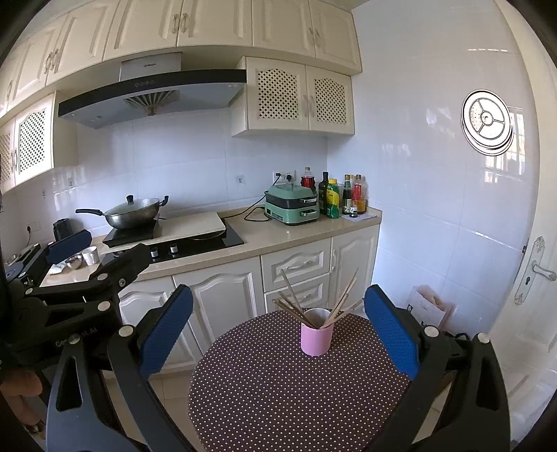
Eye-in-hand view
From where the camera is, is the wok @ (130,210) the more distant one compared to the green appliance @ (292,206)?
nope
How far is the paper bag @ (428,307) away from the wok @ (130,210)?
approx. 154.6 centimetres
How far away does the kitchen counter @ (285,236) sit from the point where this was shot?
approx. 105.0 centimetres
